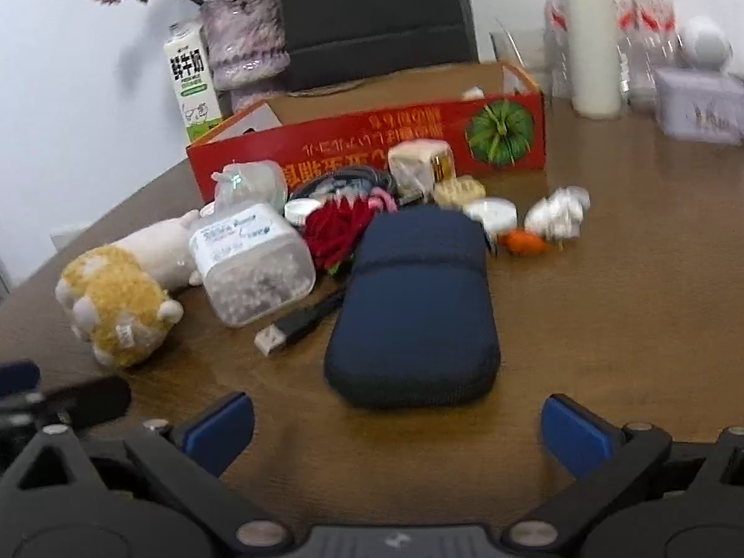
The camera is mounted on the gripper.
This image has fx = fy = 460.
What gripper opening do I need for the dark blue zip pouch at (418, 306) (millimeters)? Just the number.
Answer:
67
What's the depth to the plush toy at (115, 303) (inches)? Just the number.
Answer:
8.6
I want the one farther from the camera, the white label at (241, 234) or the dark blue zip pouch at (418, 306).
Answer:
white label
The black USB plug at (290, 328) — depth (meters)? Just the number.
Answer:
0.232
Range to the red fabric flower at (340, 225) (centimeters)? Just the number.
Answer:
27.5
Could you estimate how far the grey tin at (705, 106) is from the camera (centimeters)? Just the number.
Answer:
38.4
